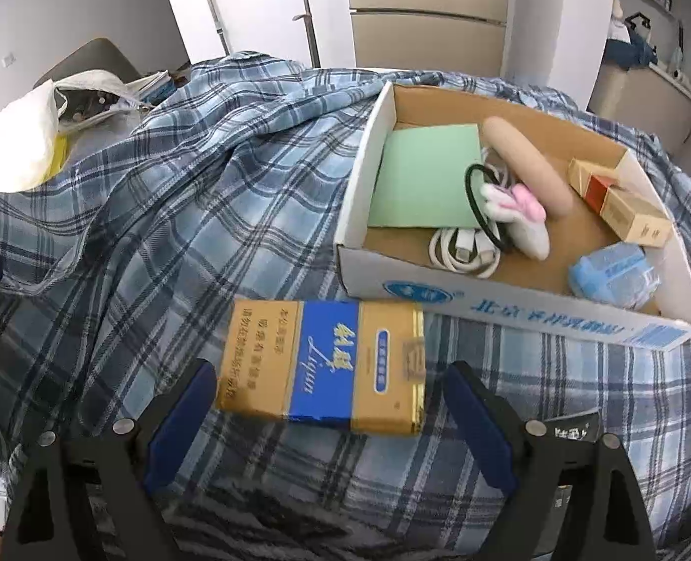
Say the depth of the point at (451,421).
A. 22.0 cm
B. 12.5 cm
B
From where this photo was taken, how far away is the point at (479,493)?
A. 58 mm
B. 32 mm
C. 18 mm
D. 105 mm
D
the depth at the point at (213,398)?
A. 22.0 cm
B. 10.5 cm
B
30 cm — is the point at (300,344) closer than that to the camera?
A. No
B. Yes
B
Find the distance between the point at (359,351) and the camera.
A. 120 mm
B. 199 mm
A
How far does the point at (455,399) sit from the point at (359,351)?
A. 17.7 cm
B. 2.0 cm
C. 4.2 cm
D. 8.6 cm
C
